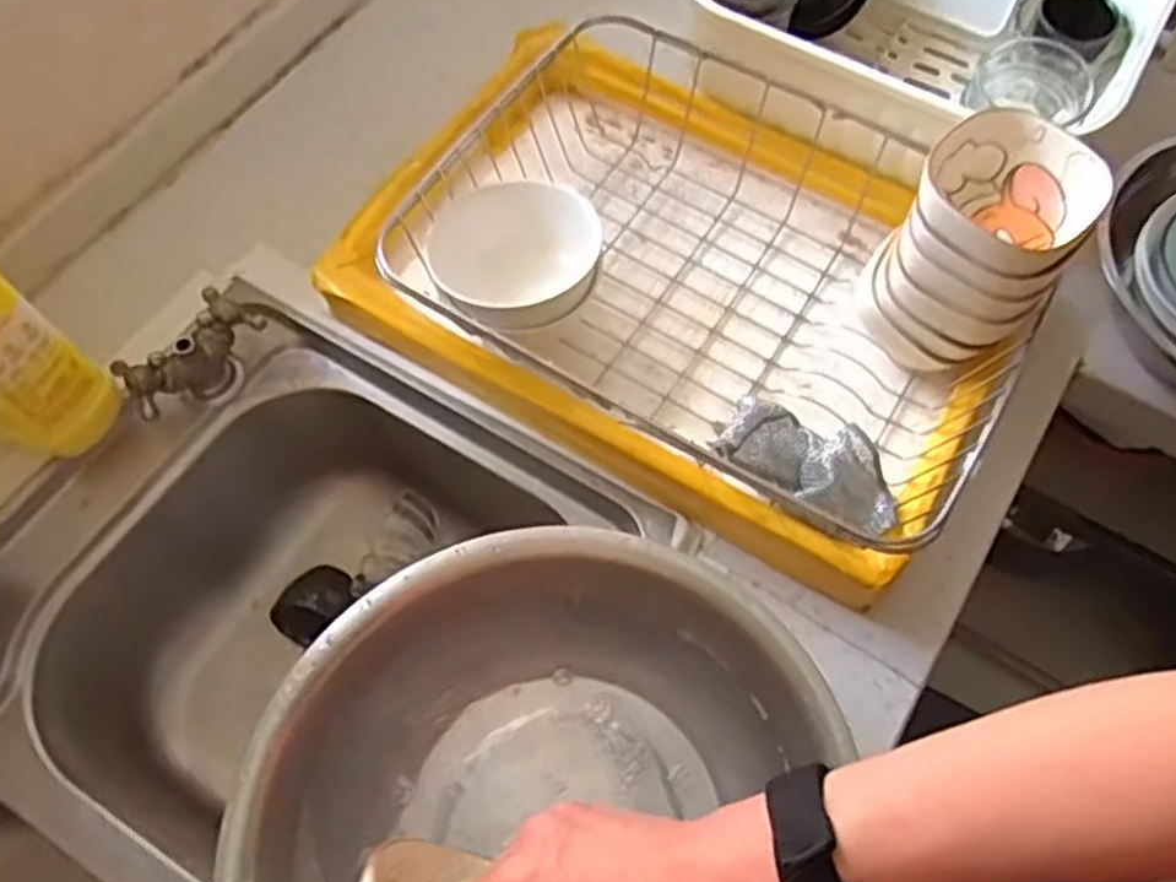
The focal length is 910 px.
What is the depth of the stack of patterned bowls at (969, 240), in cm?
57.4
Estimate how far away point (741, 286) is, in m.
0.58
